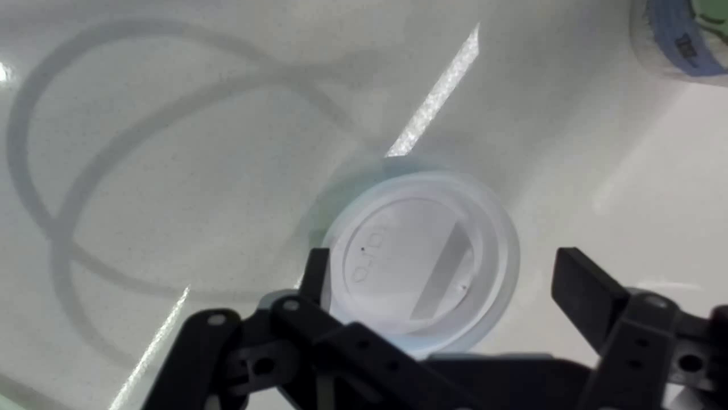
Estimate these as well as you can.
<question>Q: distance between the spot at <267, 268> and the white cup lid at <406, 250>?</question>
<answer>6.1 centimeters</answer>
<question>Let me know the depth of the white table at <198, 171>.</question>
<answer>Around 15.9 centimeters.</answer>
<question>camera to the spot at <267, 268> distance pls</question>
<answer>17.6 centimeters, roughly.</answer>
<question>Give me the depth of the white cup lid at <406, 250>.</question>
<answer>That's 18.8 centimeters.</answer>
<question>Guess how far the spot at <120, 327> is from the lens.</question>
<answer>About 17.0 centimeters.</answer>
